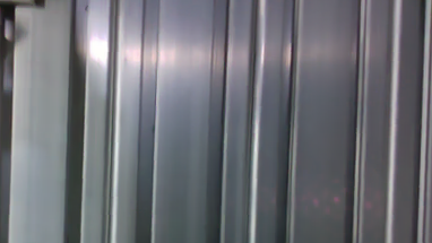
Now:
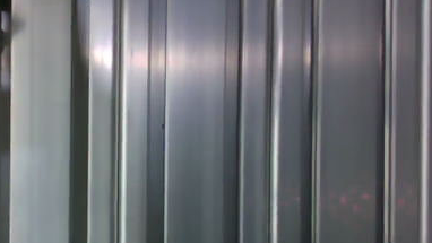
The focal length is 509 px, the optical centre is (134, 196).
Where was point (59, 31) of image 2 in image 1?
[58, 39]
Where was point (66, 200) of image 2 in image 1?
[61, 196]
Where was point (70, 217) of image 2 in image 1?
[65, 212]
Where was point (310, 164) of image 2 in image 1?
[287, 168]
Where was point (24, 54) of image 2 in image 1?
[25, 60]
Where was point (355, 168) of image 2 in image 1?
[328, 173]
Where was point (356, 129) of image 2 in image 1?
[330, 136]
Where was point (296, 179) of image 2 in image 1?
[274, 181]
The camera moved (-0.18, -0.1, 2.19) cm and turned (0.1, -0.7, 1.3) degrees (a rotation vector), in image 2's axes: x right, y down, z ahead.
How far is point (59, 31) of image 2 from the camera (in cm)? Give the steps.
In image 1: (58, 39)
Lens distortion: small
Corrected for the turn = (58, 39) rotated by (-0.1, 0.7, -1.3) degrees = (61, 42)
Parallax in y = 42 − 31 = 11 px
Pixels from centre = 42 − 196 = -154 px
Depth = (focal length × move down − pixels from centre × move ahead) ÷ parallax = (509 × (-0.1) − (-154) × 2.19) ÷ 11 = (-50.9 − (-337.26)) ÷ 11 = 286.36 ÷ 11 = 26.0 cm
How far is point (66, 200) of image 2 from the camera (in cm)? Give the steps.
In image 1: (61, 196)
Lens distortion: small
Corrected for the turn = (61, 196) rotated by (-0.1, 0.7, -1.3) degrees = (67, 198)
Parallax in y = 198 − 200 = -2 px, too small to triangulate
Depth ≈ 26.2 cm
